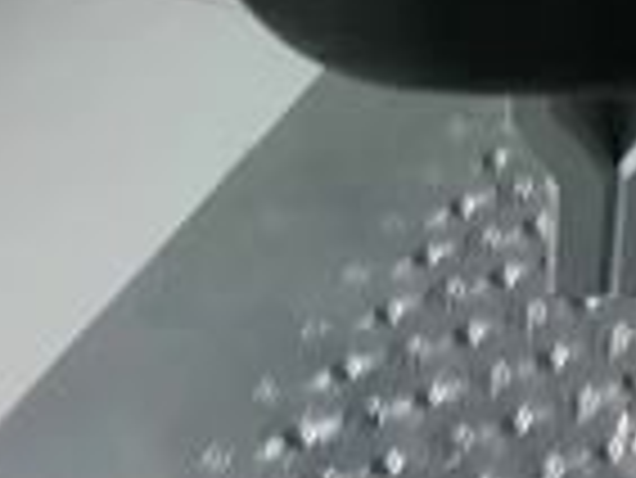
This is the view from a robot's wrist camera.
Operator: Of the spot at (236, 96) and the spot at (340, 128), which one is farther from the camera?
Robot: the spot at (236, 96)
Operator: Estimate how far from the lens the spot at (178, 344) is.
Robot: approximately 12.4 inches
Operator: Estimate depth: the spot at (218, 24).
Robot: approximately 67.9 inches
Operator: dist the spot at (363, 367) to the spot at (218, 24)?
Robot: approximately 57.4 inches
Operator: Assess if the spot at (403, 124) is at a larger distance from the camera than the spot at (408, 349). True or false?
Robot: true
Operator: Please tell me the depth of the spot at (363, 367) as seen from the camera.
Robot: approximately 11.9 inches
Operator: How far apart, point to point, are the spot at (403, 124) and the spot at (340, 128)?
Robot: approximately 0.7 inches
